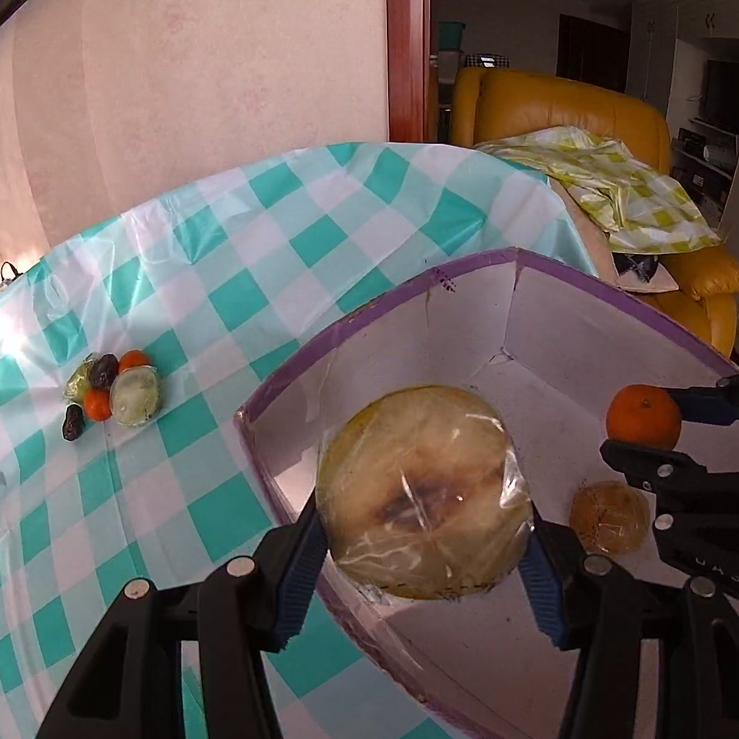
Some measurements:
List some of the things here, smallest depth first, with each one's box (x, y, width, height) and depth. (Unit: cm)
plastic-wrapped brown food: [316, 386, 215, 213]; 9.8 cm
plastic-wrapped brown food: [569, 481, 80, 75]; 21.4 cm
plastic-wrapped green vegetable: [110, 366, 50, 61]; 28.1 cm
green checkered cloth: [477, 127, 244, 128]; 79.9 cm

